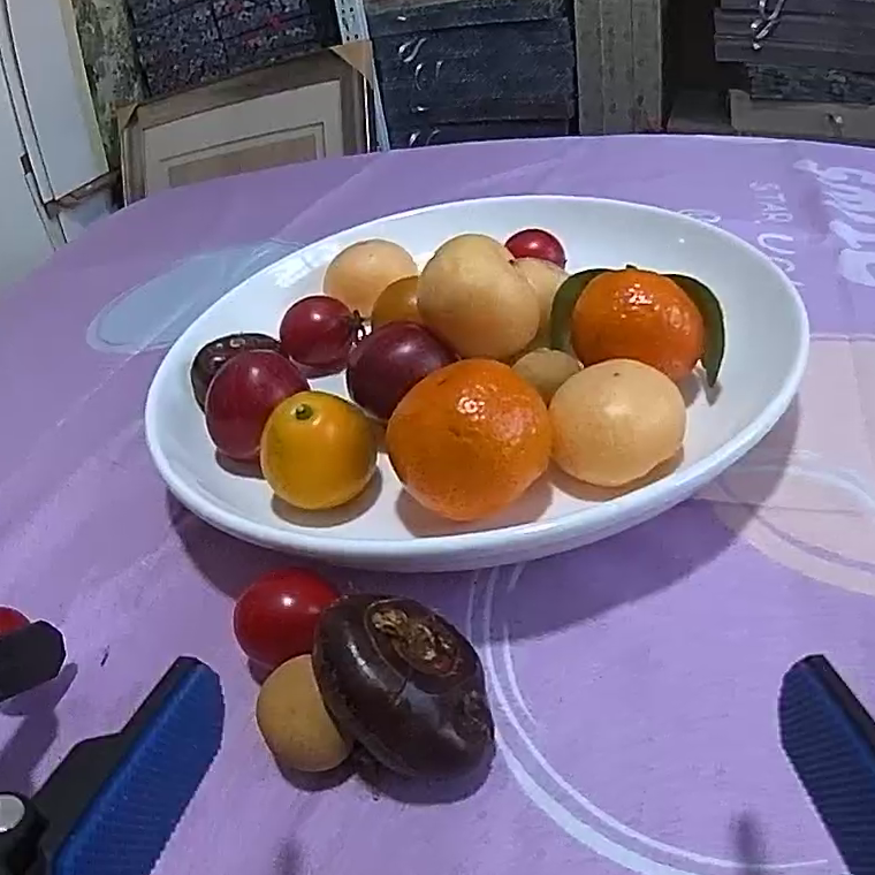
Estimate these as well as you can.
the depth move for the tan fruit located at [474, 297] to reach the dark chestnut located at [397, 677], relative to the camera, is closer
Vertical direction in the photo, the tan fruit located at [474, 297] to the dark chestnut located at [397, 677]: down.
